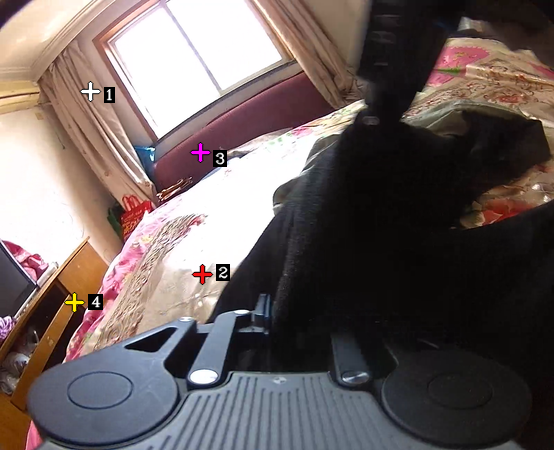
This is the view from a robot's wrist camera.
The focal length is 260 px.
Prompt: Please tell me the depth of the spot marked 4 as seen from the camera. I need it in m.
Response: It's about 0.90m away.

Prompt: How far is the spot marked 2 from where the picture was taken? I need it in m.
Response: Roughly 0.40m from the viewpoint.

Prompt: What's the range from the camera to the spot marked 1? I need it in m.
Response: Roughly 1.53m from the viewpoint.

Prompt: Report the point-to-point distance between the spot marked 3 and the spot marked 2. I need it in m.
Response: approx 1.76m

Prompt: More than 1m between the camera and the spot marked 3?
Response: Yep.

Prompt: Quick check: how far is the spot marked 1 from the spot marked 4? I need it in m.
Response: Roughly 1.87m in a straight line.

